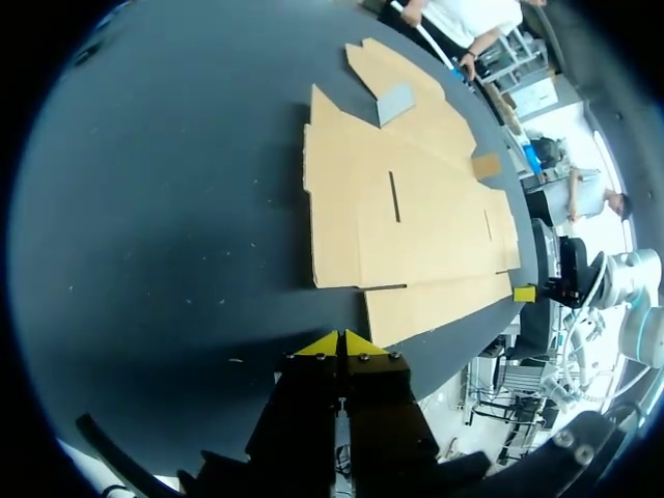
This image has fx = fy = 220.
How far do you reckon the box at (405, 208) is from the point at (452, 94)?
41.3 centimeters
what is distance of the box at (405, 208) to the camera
17.0 centimeters
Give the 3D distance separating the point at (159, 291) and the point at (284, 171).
9.7 centimeters
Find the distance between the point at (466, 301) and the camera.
19.9 centimeters
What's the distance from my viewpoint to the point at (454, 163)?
24.1 centimeters
